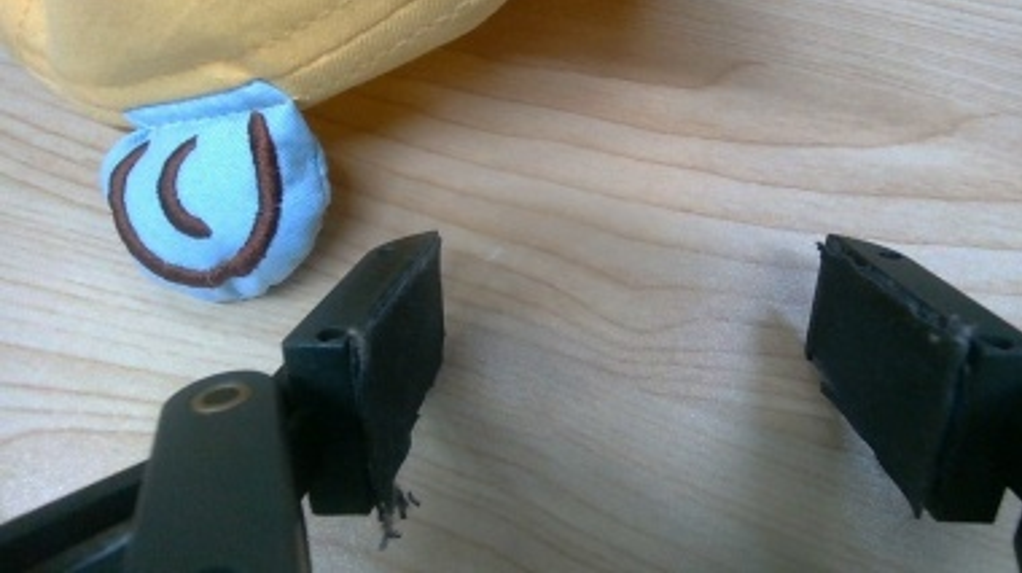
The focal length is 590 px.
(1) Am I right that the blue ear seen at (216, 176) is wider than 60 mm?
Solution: No.
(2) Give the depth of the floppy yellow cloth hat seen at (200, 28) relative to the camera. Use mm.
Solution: Somewhere near 94 mm.
